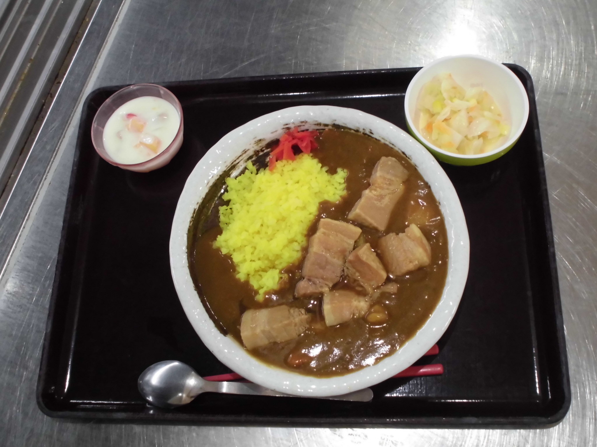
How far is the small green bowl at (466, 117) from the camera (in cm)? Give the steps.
Edge pixels: (404, 108), (528, 108)
True size across the line of sight ~ 10.8 cm
Size in the image = 528 - 404 = 124 px
Focal length ~ 650 px
Depth = focal length * true size / size in the image = 650 * 10.8 / 124 = 56.6 cm
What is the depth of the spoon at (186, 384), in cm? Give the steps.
Edge pixels: (138, 388), (370, 388)
True size across the line of sight ~ 18.4 cm
Size in the image = 370 - 138 = 232 px
Depth = focal length * true size / size in the image = 650 * 18.4 / 232 = 51.6 cm
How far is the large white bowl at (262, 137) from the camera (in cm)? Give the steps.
Edge pixels: (169, 249), (469, 249)
True size across the line of sight ~ 24.7 cm
Size in the image = 469 - 169 = 300 px
Depth = focal length * true size / size in the image = 650 * 24.7 / 300 = 53.5 cm
